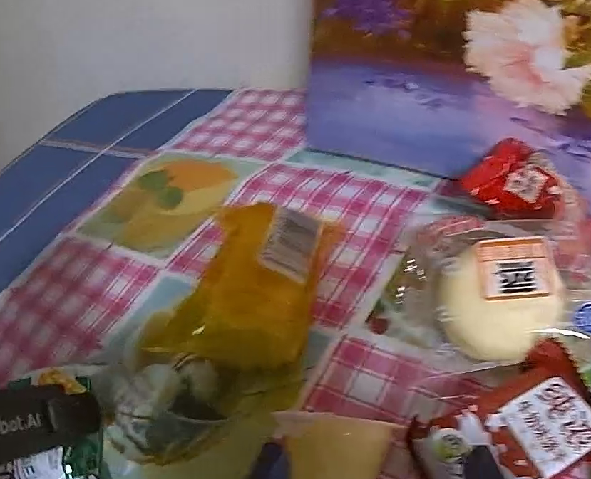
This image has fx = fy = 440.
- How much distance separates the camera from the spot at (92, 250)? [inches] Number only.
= 11.7
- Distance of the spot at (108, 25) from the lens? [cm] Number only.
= 55.3
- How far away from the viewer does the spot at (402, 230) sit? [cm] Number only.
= 24.9
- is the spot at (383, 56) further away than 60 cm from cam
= No.
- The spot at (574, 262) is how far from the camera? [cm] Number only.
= 15.1
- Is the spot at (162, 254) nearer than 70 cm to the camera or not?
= Yes.
